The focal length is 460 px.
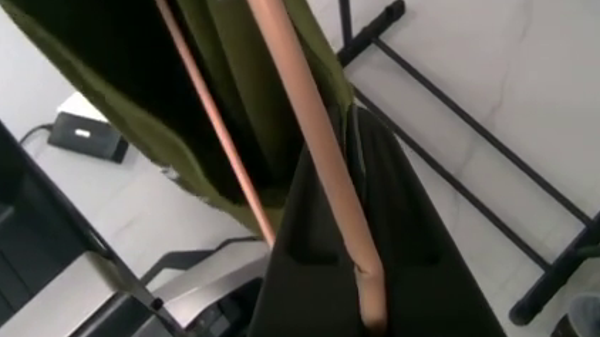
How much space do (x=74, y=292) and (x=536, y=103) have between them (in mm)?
1098

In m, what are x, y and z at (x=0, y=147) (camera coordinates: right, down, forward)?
(-0.303, -0.022, 0.464)

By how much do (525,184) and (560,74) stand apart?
306 millimetres

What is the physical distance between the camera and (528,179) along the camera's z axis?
1.08m

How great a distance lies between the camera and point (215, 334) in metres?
0.90

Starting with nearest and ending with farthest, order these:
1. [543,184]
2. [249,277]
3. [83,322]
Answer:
[83,322]
[249,277]
[543,184]

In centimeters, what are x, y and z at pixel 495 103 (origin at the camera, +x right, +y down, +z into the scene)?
(49.4, -16.6, 114.0)

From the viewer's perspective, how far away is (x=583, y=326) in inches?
27.15

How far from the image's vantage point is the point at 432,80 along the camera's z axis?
1.18 metres

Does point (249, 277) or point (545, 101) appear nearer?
point (249, 277)

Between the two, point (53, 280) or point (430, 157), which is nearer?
point (53, 280)

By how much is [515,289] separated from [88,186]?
3.582ft

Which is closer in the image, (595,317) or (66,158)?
(595,317)

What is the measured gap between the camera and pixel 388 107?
1175 millimetres

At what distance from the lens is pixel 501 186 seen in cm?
109.1

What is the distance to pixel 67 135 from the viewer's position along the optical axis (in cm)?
125.0

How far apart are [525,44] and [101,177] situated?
117.6cm

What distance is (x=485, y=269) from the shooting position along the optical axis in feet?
3.47

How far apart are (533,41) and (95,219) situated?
1234mm

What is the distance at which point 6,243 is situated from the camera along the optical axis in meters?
0.43

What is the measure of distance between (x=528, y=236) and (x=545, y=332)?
20.5 centimetres

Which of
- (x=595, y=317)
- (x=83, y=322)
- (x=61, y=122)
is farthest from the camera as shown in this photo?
(x=61, y=122)

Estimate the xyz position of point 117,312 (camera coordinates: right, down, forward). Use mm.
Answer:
(-162, 127, 418)
